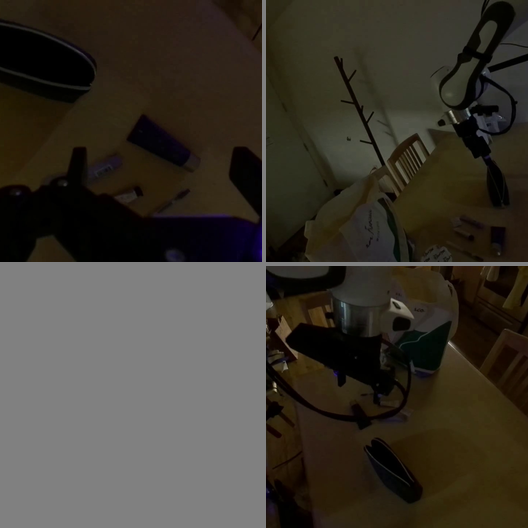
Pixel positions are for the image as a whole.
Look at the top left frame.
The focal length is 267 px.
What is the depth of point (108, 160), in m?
0.414
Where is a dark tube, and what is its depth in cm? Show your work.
Location: (158, 140)
Endpoints: (134, 126), (198, 166)
Span in pixels = √((198 - 134)² + (166 - 126)²) = 75 px
True span ≈ 12.3 cm
Depth = focal length × true span / span in pixels = 267 × 12.3 / 75 = 43.8 cm
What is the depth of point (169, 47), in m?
0.393
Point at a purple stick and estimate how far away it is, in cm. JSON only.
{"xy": [104, 169], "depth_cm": 41.1}
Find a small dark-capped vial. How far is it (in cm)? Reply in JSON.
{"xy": [128, 196], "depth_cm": 43.1}
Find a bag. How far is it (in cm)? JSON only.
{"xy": [3, 74], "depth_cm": 26.8}
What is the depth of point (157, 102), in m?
0.409
